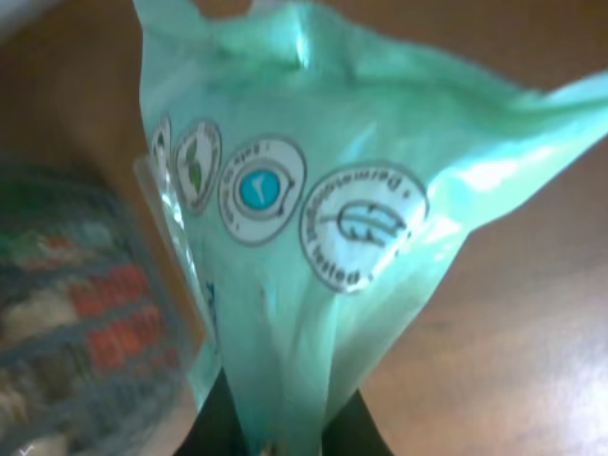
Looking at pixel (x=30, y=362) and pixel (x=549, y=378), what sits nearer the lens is pixel (x=30, y=362).
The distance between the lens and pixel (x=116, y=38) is 371 millimeters.
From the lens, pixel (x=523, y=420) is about 326 millimeters away.
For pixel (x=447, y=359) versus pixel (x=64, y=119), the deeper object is pixel (x=64, y=119).
